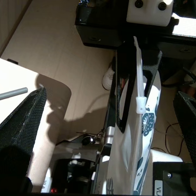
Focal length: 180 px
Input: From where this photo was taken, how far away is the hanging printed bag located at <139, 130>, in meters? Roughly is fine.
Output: About 0.12 meters from the camera.
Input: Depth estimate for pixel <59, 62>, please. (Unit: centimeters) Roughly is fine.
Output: The camera is 129 centimeters from pixel <59, 62>.
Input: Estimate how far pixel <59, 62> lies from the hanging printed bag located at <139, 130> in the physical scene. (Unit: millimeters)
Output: Looks like 1234 millimeters.
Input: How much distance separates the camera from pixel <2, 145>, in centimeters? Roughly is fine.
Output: 7 centimeters, roughly.
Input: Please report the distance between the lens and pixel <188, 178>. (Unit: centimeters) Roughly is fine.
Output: Around 24 centimeters.
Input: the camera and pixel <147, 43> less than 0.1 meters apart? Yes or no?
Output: no
